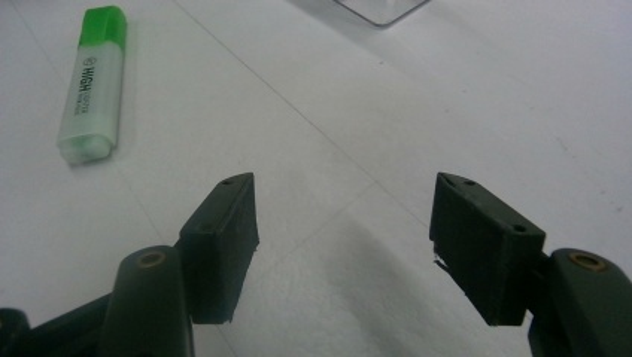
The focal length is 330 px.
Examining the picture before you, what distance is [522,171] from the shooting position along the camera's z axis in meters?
0.157

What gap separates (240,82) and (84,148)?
0.089 m

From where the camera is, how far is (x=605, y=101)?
0.177 metres

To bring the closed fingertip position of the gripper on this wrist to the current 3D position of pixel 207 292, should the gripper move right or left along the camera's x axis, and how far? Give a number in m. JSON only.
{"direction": "left", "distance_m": 0.032}

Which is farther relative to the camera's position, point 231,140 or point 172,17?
point 172,17

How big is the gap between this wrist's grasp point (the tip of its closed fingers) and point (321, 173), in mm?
49

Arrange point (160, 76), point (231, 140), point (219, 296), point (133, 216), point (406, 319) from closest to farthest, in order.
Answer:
1. point (219, 296)
2. point (406, 319)
3. point (133, 216)
4. point (231, 140)
5. point (160, 76)

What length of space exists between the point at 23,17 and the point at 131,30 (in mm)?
85

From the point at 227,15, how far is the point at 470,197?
0.699ft

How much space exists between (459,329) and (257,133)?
0.130m

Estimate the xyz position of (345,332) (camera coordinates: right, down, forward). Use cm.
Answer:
(1.1, 6.0, 12.4)

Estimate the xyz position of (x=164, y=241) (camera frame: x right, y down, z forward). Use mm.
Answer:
(-68, 29, 145)

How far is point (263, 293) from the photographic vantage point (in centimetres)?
13.3

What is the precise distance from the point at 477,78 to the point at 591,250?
0.106 metres

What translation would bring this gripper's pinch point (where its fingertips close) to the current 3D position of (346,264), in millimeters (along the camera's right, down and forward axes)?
(4, 30, 25)

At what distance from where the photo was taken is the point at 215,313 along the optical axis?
2.85 inches

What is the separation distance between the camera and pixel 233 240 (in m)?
0.077

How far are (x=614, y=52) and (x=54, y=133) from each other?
1.090ft

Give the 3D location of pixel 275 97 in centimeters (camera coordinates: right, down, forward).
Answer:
(-2.3, -4.7, 18.7)

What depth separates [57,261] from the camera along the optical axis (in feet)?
0.467

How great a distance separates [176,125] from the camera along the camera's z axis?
17.8 centimetres

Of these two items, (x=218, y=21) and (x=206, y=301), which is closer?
(x=206, y=301)

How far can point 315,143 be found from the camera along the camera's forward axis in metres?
0.169

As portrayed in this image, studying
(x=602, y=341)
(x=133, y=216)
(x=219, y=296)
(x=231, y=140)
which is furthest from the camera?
(x=231, y=140)

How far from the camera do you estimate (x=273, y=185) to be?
15.8 centimetres

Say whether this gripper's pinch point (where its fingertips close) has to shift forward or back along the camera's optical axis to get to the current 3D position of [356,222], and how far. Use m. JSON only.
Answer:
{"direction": "forward", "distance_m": 0.034}
